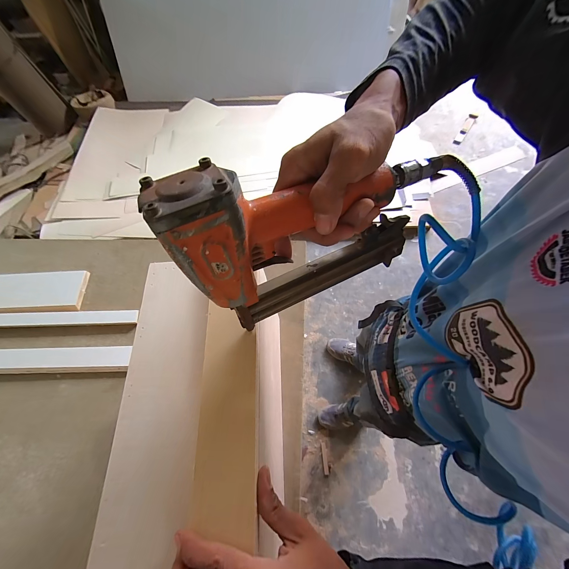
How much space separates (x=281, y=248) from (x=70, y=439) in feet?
2.304

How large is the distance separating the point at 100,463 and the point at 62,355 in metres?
0.283

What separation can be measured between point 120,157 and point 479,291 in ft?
7.772

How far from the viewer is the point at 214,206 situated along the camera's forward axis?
151mm

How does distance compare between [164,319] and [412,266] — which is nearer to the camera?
[164,319]

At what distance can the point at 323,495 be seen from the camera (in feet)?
3.665

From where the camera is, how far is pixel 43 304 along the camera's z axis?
0.688 metres

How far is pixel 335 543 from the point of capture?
39.92 inches

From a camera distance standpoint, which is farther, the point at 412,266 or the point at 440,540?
the point at 412,266

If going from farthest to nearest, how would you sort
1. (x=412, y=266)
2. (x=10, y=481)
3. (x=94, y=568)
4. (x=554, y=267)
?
(x=412, y=266), (x=10, y=481), (x=94, y=568), (x=554, y=267)

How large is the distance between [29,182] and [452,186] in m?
3.187

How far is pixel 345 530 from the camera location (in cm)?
104.2

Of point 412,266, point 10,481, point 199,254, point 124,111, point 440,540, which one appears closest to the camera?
point 199,254

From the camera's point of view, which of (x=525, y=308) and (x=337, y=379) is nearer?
(x=525, y=308)

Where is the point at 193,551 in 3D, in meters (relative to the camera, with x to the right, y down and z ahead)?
(-0.077, 0.225, 0.209)

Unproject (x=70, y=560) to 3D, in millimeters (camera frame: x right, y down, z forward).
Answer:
(-412, 532, 476)

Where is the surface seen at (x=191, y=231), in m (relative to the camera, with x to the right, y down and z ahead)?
(-0.058, -0.033, 0.154)

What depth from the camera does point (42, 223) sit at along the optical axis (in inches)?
68.76

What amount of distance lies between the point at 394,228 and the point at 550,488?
0.870ft

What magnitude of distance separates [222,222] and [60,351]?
2.475 ft

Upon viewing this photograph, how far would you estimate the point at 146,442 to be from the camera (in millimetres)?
271

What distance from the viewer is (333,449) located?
1.172m

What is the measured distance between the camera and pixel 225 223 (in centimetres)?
16.1
